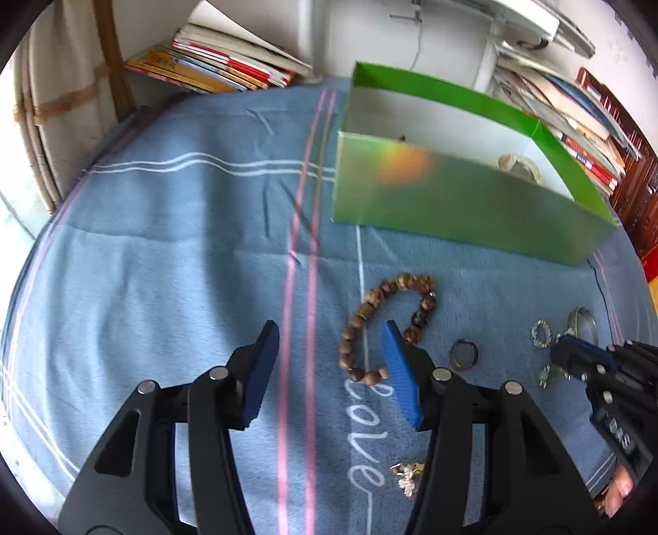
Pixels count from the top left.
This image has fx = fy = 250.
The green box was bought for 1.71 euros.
How much farther away does the green box at pixel (452, 206) sit than pixel (237, 401), in m?
approx. 0.083 metres

Is it pixel (418, 462) or pixel (516, 394) that's closer to the camera?
pixel (516, 394)

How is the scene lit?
It is lit fairly brightly, with strong light coming in at the left edge.

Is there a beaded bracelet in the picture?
Yes, a brown one.

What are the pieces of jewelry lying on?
They are lying on a blue cloth with pink and white stripes.

What is the distance between the camera and pixel (141, 138), in m?
approx. 0.266 metres

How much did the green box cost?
The green box cost 1.71 euros.

